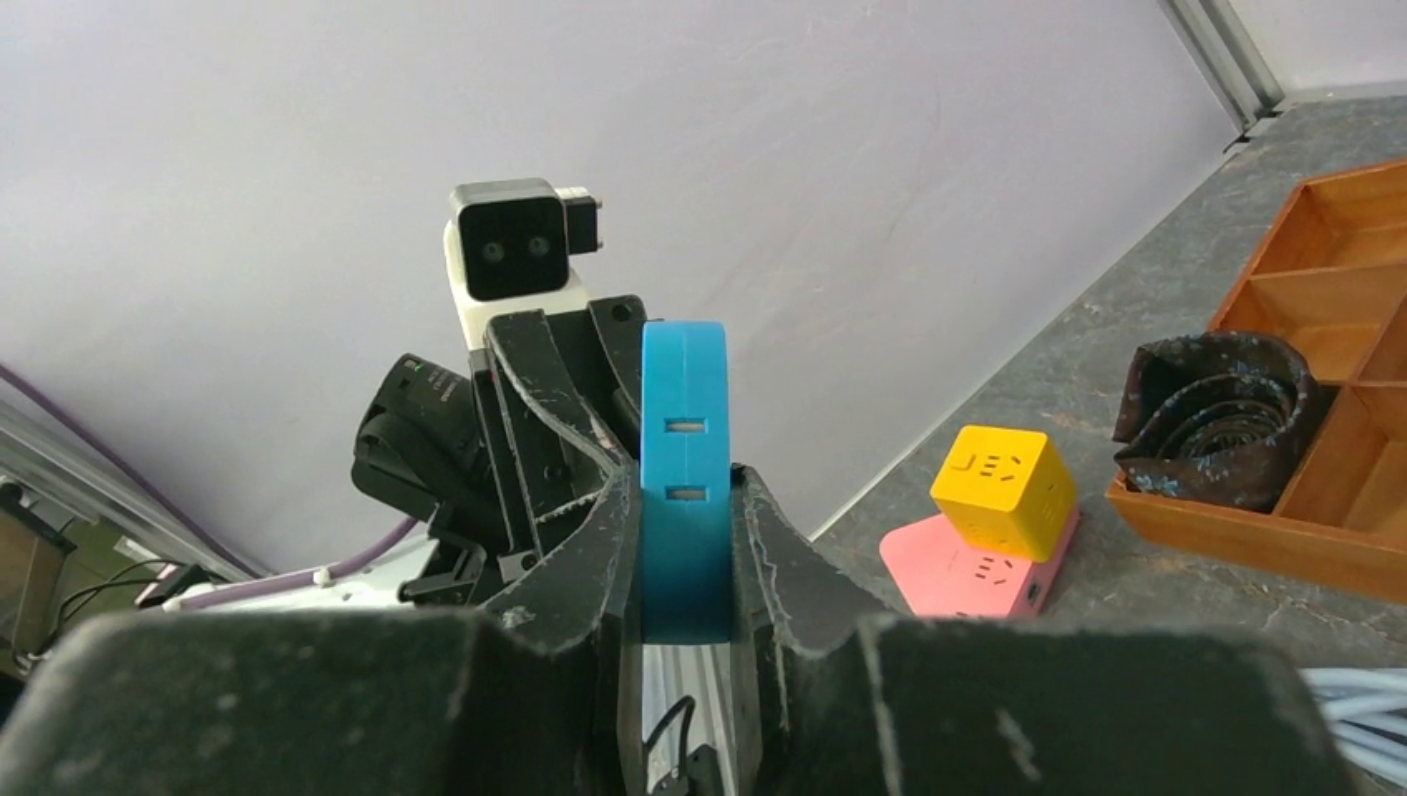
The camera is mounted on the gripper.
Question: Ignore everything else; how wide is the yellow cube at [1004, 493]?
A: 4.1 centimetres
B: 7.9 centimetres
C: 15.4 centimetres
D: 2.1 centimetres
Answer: B

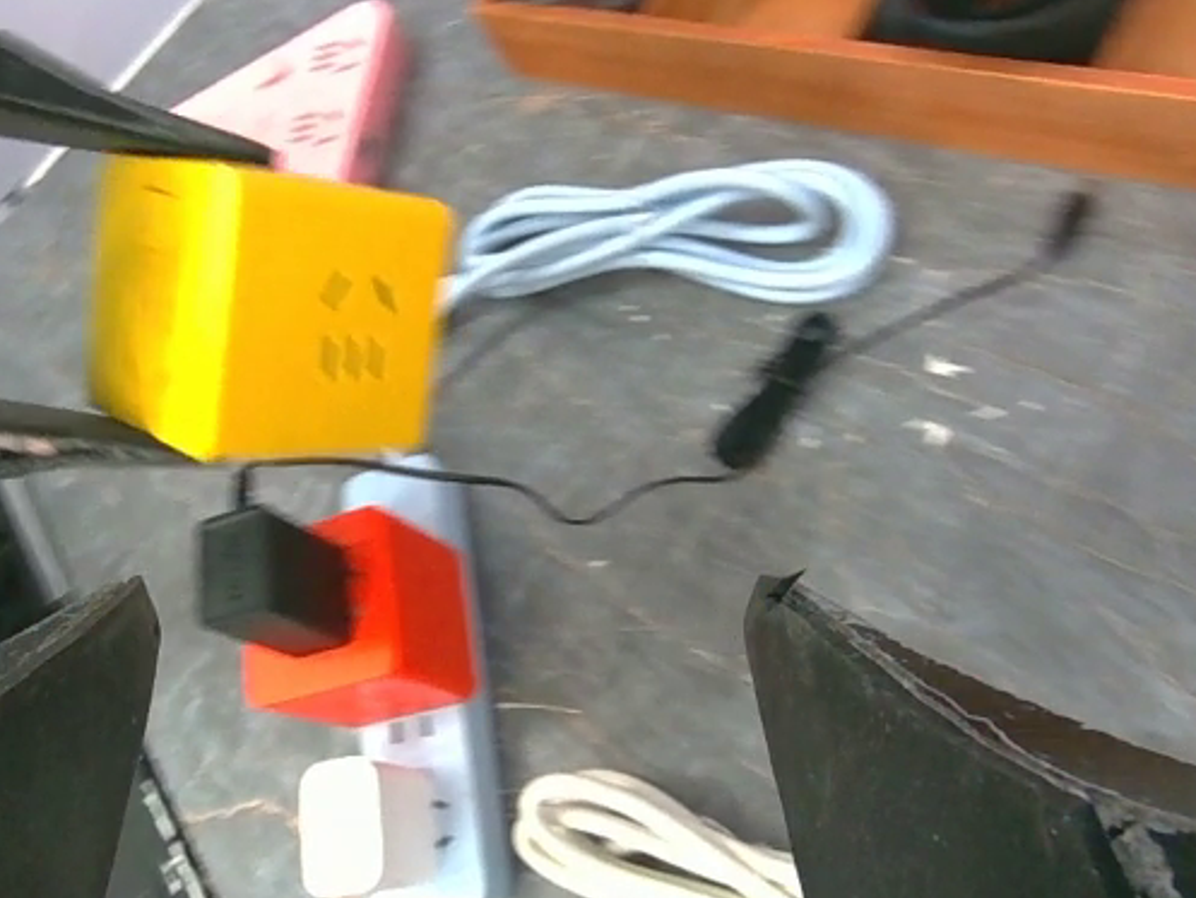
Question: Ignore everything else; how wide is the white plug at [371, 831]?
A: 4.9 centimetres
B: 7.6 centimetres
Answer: A

